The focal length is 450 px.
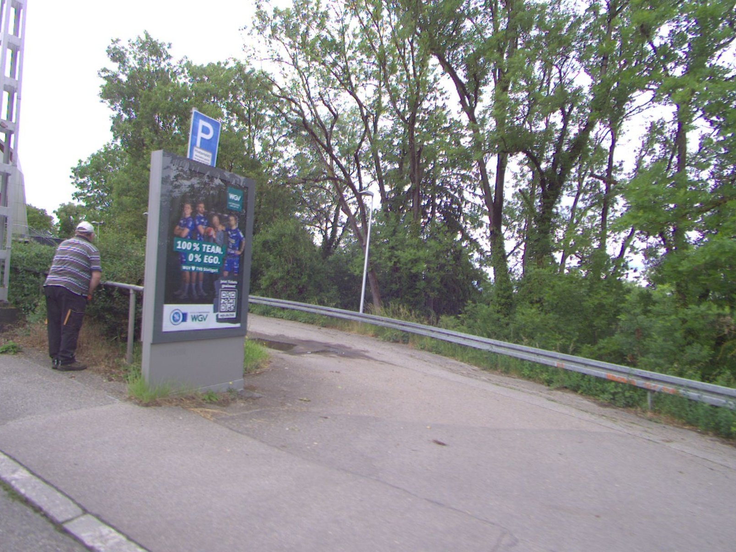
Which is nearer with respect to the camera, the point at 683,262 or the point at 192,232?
the point at 192,232

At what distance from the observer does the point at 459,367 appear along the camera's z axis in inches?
454

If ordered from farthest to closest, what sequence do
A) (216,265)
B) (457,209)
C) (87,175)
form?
(87,175) → (457,209) → (216,265)

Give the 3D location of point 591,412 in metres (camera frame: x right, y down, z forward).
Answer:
(3.72, 2.19, 7.65)

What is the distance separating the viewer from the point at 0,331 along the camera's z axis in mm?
6224

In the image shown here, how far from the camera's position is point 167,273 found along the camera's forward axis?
457 cm

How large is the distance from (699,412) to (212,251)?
7794 mm

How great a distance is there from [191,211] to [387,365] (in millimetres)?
6509

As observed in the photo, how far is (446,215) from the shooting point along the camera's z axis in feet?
133

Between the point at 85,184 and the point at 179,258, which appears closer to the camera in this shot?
the point at 179,258

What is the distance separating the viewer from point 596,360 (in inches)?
437

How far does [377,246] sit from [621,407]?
61.1 ft

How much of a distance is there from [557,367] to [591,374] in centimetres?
105

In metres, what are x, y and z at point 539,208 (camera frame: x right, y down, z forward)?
(7.39, -2.79, 19.90)

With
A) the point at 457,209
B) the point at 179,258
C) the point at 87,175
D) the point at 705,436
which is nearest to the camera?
the point at 179,258

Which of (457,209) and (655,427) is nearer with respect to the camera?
(655,427)

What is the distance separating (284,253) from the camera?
2195 cm

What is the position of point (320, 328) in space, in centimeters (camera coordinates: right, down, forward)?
(-185, 195, 1749)

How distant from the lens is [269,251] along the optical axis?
880 inches

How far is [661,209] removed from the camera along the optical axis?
10176mm

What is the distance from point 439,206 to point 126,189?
26739 mm

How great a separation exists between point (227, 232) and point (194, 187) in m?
0.63

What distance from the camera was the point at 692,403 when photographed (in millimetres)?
7506
